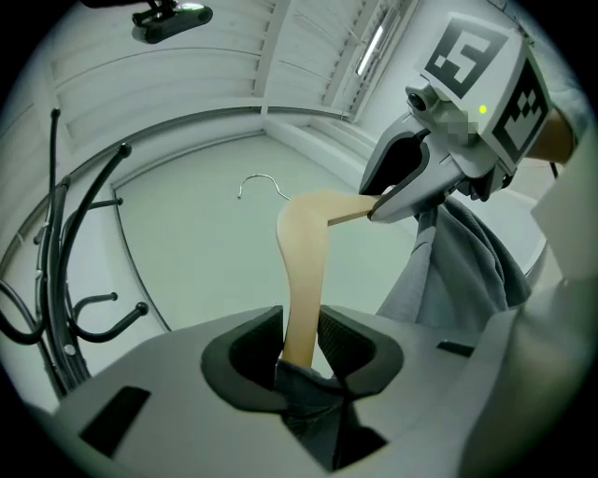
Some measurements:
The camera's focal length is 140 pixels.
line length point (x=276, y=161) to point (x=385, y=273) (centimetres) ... 120.2
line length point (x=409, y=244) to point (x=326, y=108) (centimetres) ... 273.8
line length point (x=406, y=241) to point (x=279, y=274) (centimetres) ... 114.0
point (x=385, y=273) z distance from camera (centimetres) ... 78.9
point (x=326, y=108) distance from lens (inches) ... 81.9
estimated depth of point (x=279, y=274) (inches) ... 24.1
